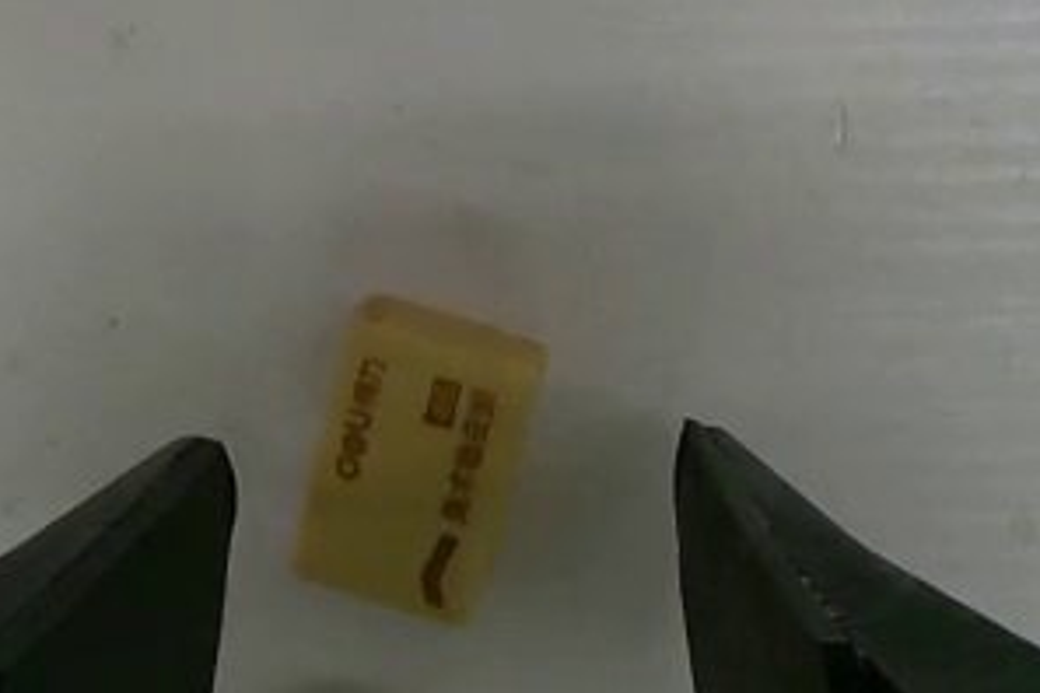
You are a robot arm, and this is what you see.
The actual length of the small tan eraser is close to three centimetres.
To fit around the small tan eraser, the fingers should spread two centimetres.
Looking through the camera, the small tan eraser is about fifteen centimetres away.
